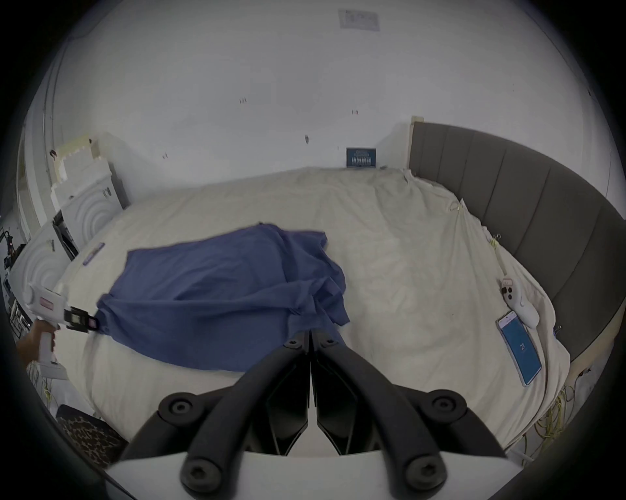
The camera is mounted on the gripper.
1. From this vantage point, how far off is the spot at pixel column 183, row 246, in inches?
17.5
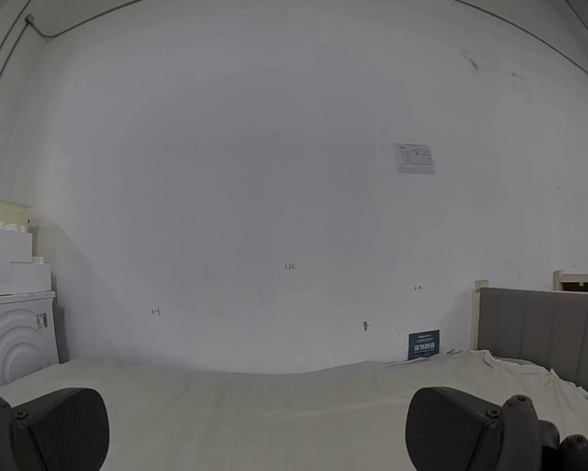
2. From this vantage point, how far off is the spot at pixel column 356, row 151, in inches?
50.5
